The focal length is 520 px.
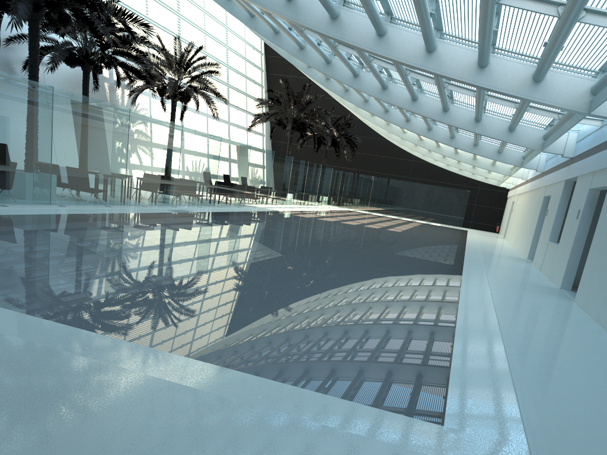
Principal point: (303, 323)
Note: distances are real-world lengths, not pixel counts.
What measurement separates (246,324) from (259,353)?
0.87 meters

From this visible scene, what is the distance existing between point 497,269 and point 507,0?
8.36 metres

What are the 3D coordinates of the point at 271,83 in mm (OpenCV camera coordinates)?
(-2555, -19022, 40874)

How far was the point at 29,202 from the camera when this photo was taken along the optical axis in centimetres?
1179

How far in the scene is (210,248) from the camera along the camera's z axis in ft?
32.6

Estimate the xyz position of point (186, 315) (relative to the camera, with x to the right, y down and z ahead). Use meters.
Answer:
(-1.21, -0.08, 5.33)

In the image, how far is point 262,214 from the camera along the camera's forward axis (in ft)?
67.5

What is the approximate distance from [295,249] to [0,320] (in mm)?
8070

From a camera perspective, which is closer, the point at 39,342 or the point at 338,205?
the point at 39,342

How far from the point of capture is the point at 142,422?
2.95m

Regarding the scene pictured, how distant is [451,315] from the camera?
7.37 meters

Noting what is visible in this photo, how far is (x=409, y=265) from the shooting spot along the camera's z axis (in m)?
12.2

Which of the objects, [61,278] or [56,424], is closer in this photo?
[56,424]

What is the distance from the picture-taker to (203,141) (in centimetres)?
1846

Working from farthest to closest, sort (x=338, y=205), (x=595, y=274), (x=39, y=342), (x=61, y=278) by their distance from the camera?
1. (x=338, y=205)
2. (x=595, y=274)
3. (x=61, y=278)
4. (x=39, y=342)

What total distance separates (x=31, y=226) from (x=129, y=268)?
3.35 m

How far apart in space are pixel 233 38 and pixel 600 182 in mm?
31549

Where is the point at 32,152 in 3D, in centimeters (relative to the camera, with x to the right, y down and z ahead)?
(-606, -383, 1158)

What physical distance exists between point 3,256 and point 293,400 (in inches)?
198

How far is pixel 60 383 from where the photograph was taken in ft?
10.8

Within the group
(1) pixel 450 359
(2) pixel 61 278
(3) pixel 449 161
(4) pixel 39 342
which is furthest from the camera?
(3) pixel 449 161

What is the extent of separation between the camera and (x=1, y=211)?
1028 cm

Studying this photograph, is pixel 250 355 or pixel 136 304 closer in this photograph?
pixel 250 355
